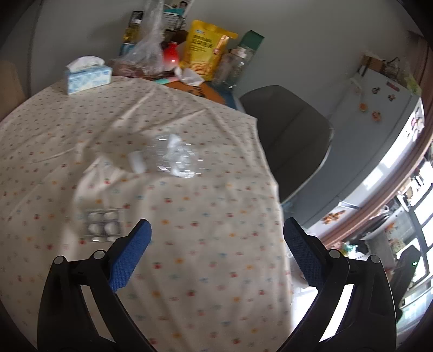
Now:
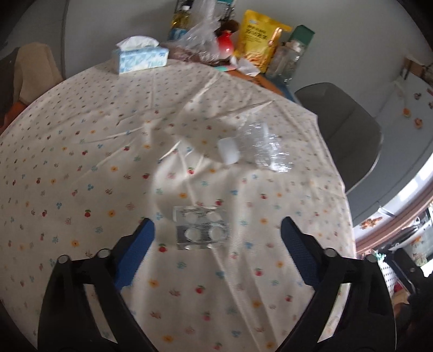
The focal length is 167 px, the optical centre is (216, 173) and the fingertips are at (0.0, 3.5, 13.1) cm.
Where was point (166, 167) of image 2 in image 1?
[88, 179]
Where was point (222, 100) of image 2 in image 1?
[151, 114]
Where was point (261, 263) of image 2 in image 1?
[159, 258]
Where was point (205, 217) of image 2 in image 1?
[103, 216]
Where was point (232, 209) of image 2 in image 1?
[136, 212]
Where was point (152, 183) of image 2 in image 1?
[77, 192]
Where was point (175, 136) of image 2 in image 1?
[98, 153]
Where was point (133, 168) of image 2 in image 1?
[66, 181]
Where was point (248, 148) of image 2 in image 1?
[152, 158]
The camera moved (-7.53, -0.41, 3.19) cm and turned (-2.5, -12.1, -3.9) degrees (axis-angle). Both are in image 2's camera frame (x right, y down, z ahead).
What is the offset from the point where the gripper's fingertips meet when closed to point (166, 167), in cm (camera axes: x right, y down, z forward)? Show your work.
In image 1: (88, 179)
Lens distortion: too large to triangulate
Depth ≈ 16.8 cm
Right of the camera ≈ -5.2 cm
Down from the camera ≈ -0.6 cm
Offset = (right, down, depth) - fingertips = (-5.2, -0.6, 16.8) - (0.0, 3.5, 13.1) = (-5.2, -4.1, 3.7) cm
If I closed now, would that point be between the fingertips? no
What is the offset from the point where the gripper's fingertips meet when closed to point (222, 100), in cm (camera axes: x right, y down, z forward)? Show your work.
In image 1: (151, 114)
Lens distortion: too large to triangulate
Depth ≈ 32.1 cm
Right of the camera ≈ 1.2 cm
Down from the camera ≈ -15.1 cm
Offset = (right, down, depth) - fingertips = (1.2, -15.1, 32.1) - (0.0, 3.5, 13.1) = (1.2, -18.6, 19.0) cm
If I closed now, would that point be between the fingertips? no
